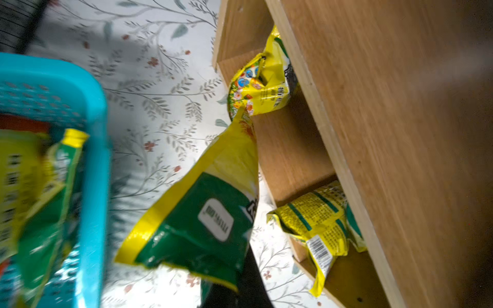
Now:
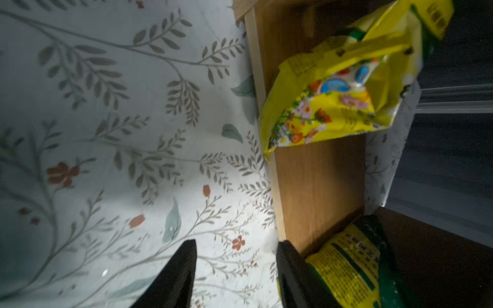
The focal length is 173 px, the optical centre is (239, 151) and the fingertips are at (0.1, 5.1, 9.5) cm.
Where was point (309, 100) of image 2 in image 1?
[239, 91]
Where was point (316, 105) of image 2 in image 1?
[244, 93]
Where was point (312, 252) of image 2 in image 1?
[295, 198]
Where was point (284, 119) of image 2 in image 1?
[232, 104]
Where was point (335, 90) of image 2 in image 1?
[245, 83]
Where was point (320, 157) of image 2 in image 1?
[284, 129]
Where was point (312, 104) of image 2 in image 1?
[242, 93]
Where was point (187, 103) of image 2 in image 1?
[195, 112]
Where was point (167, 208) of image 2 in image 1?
[190, 163]
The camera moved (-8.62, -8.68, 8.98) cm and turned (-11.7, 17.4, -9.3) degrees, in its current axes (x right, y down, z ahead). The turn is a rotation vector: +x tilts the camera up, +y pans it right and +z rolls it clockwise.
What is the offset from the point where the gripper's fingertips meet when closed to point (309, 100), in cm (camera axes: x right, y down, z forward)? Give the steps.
Same point in image 1: (239, 91)
Lens distortion: small
With the camera's turn undone = (239, 91) rotated by (11.7, -17.4, 9.3) degrees = (197, 40)
Parallax in x = 197 - 309 = -112 px
Pixels from centre = 197 - 239 = -42 px
Depth = (focal length × move right - pixels from centre × move ahead) / parallax = (173 × (-8.62) - (-42) × 8.98) / (-112) = (-1491.26 - (-377.16)) / (-112) = -1114.1 / (-112) = 9.9 cm
Right of the camera ≈ 4.0 cm
Down from the camera ≈ -2.7 cm
From the fingertips = (right, down, depth) - fingertips = (4.0, -2.7, 9.9) - (0.1, 5.1, 9.5) = (3.9, -7.8, 0.4) cm
Would closing now pinch that exact spot? no
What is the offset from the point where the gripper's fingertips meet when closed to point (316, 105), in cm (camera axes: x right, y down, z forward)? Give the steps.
Same point in image 1: (244, 93)
Lens distortion: small
With the camera's turn undone = (244, 93) rotated by (11.7, -17.4, 9.3) degrees = (202, 45)
Parallax in x = 202 - 316 = -114 px
Pixels from centre = 202 - 239 = -37 px
Depth = (focal length × move right - pixels from centre × move ahead) / parallax = (173 × (-8.62) - (-37) × 8.98) / (-114) = (-1491.26 - (-332.26)) / (-114) = -1159 / (-114) = 10.2 cm
Right of the camera ≈ 4.6 cm
Down from the camera ≈ -2.5 cm
From the fingertips = (right, down, depth) - fingertips = (4.6, -2.5, 10.2) - (0.1, 5.1, 9.5) = (4.5, -7.6, 0.7) cm
Would closing now pinch that exact spot? no
